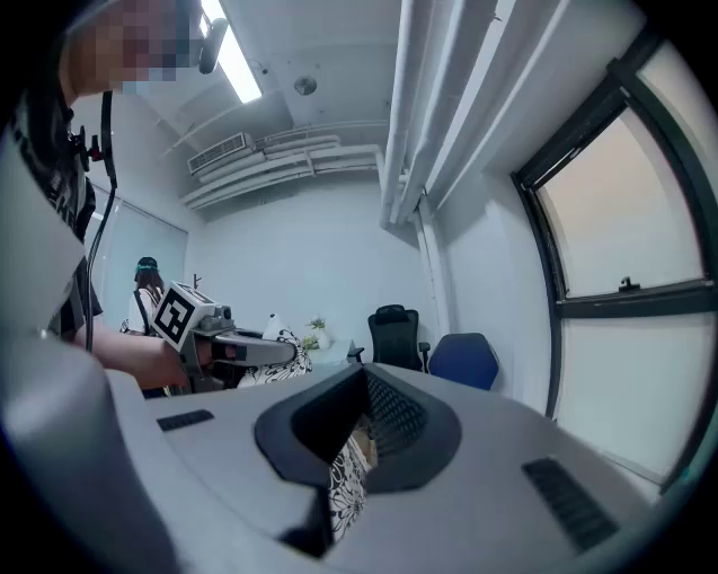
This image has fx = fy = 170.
Q: By what amount is the spot at pixel 292,223 deeper than the spot at pixel 449,263? (in feet)
A: 1.8 ft
Q: If I'm looking through this camera, how far away is the spot at pixel 290,371? (in feet)
A: 0.7 ft
Q: What's the range from the camera to the spot at pixel 328,226? (in feet)
A: 6.6 ft
Q: What's the depth to the spot at pixel 268,308? (in feet)
A: 6.5 ft
Q: At what distance from the camera does the spot at pixel 377,211 appear? (in feet)
A: 6.6 ft
